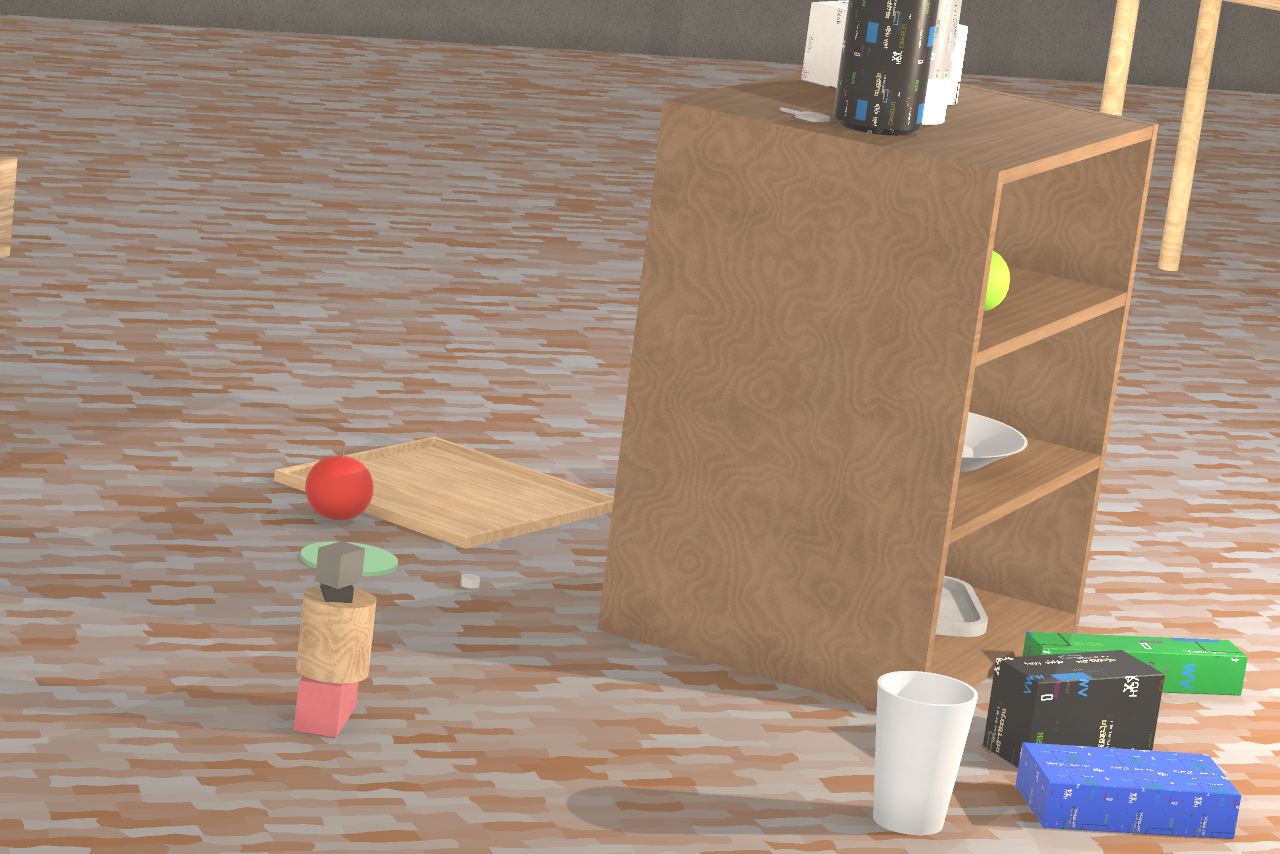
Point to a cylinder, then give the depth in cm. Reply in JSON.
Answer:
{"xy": [336, 637], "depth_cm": 294.2}

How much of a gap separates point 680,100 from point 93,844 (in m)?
0.88

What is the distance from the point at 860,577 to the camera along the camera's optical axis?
3.17 meters

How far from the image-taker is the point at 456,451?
3.79 meters

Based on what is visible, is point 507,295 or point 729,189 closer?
point 729,189

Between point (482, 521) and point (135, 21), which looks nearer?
point (482, 521)

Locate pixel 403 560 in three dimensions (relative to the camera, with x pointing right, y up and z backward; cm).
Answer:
(-21.8, -12.3, -342.9)

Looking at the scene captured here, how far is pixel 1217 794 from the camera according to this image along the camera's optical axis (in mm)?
2969

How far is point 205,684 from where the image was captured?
3.04 metres

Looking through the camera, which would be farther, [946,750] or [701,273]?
[701,273]

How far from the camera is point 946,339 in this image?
3.09 m

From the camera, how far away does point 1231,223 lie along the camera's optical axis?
551.6 centimetres

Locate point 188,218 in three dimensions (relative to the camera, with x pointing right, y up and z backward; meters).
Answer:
(-0.570, 0.263, -4.698)

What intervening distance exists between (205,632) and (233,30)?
3045 mm

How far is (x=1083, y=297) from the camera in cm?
335.6

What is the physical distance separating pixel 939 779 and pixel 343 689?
47.7cm

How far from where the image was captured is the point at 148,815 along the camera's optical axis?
275.1 cm

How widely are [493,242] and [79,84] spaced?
978 millimetres

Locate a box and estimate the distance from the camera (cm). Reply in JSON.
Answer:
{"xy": [1127, 791], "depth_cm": 295.6}
